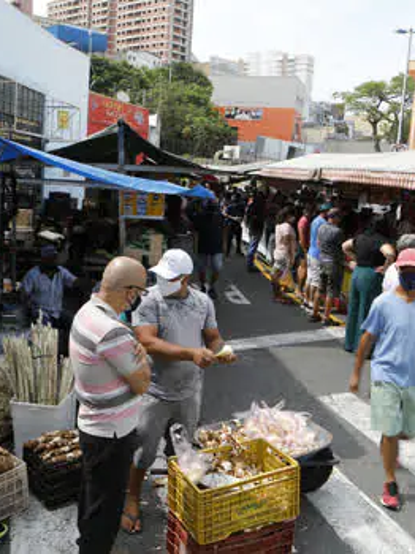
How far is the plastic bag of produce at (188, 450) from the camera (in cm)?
359.6
